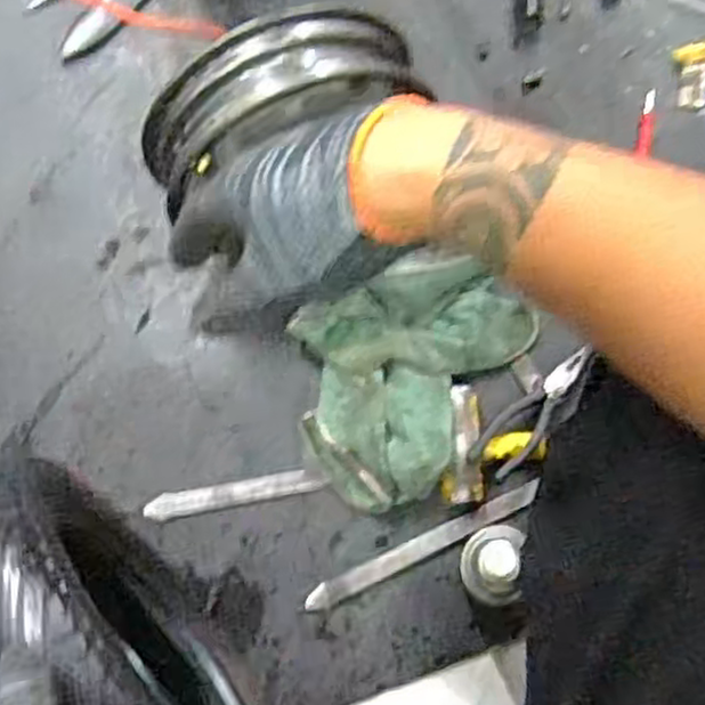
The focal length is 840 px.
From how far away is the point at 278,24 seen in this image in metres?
0.685

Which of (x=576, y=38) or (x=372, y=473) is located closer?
(x=372, y=473)

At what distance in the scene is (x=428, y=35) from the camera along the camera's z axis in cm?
94.7

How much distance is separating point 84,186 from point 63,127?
82 millimetres

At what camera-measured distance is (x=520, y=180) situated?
30.4cm

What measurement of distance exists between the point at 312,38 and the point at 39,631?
0.489 metres

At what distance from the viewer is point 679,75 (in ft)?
2.925

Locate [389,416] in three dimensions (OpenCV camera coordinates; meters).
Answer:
(0.035, 0.061, 0.784)

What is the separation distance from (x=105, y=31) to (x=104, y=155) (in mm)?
146

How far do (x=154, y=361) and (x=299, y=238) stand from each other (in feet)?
1.877

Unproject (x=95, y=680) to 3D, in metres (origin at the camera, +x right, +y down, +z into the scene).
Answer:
(-0.136, 0.174, 0.443)

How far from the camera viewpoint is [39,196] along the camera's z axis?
0.932 m

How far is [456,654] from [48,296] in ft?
1.837

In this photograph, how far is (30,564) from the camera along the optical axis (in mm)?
477

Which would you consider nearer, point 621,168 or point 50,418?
point 621,168

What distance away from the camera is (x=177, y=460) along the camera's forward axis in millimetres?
851

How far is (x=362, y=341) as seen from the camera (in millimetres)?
818

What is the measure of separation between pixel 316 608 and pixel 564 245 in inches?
22.66

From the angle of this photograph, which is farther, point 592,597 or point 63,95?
point 63,95

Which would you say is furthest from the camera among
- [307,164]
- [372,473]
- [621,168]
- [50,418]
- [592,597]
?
[50,418]

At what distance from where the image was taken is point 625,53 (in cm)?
91.2

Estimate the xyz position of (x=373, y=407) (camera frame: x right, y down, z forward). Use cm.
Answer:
(2.0, 5.2, 78.0)

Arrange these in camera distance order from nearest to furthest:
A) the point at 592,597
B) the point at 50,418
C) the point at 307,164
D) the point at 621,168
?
the point at 621,168 → the point at 307,164 → the point at 592,597 → the point at 50,418
